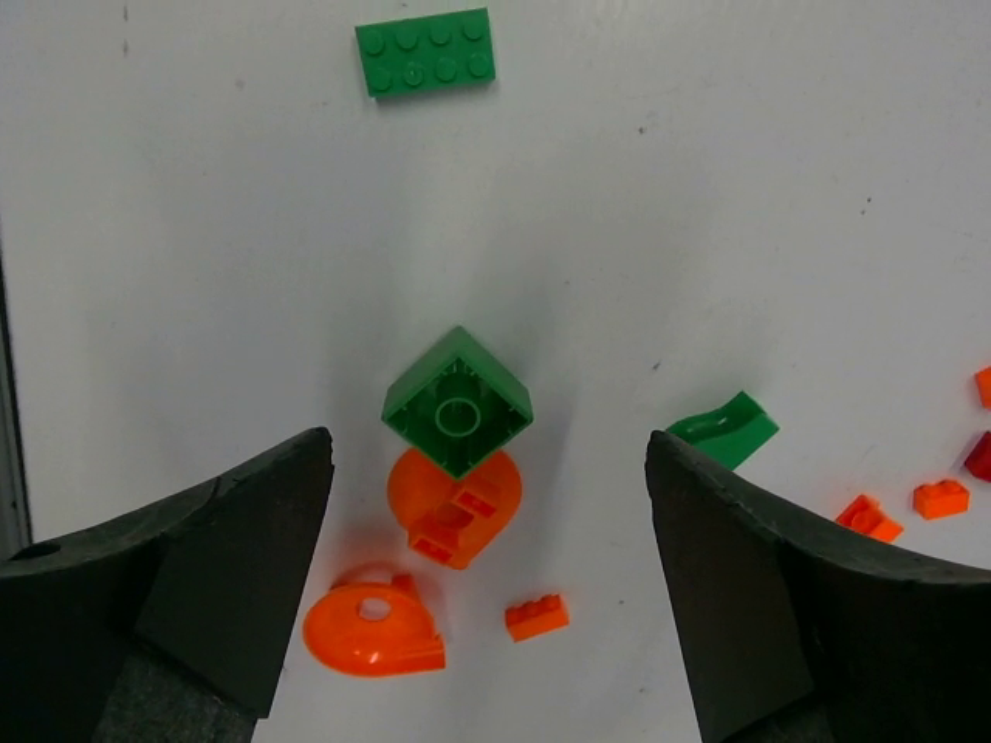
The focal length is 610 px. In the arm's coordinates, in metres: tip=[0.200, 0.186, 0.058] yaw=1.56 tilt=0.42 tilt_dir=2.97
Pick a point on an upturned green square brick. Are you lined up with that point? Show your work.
Upturned green square brick: pixel (457, 400)
Spot straight below the gripper: (483, 387)
Offset right in the picture ≈ -0.008 m
Offset up in the picture ≈ -0.002 m
Picture right, in the arm's axes = (cos(yaw), sin(yaw)) = (cos(1.56), sin(1.56)) = (0.011, 1.000)
Picture up, in the arm's axes = (-sin(yaw), cos(yaw)) = (-1.000, 0.011)
Move = offset right × picture right + offset up × picture up = -0.008 × (0.011, 1.000) + (-0.002) × (-1.000, 0.011) = (0.002, -0.008) m
New position = tip + move = (0.200, 0.186) + (0.002, -0.008) = (0.202, 0.178) m
Distance to move = √(0.002² + (-0.008)²) = 0.008 m
Lined up (within 0.02 m)? 0.008 < 0.02, so yes
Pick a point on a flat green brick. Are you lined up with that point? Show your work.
Flat green brick: pixel (425, 51)
Spot straight below the gripper: (483, 387)
Offset right in the picture ≈ -0.012 m
Offset up in the picture ≈ 0.087 m
Picture right, in the arm's axes = (cos(yaw), sin(yaw)) = (cos(1.56), sin(1.56)) = (0.011, 1.000)
Picture up, in the arm's axes = (-sin(yaw), cos(yaw)) = (-1.000, 0.011)
Move = offset right × picture right + offset up × picture up = -0.012 × (0.011, 1.000) + 0.087 × (-1.000, 0.011) = (-0.087, -0.011) m
New position = tip + move = (0.200, 0.186) + (-0.087, -0.011) = (0.113, 0.175) m
Distance to move = √((-0.087)² + (-0.011)²) = 0.088 m
Lined up (within 0.02 m)? 0.088 ≥ 0.02, so no
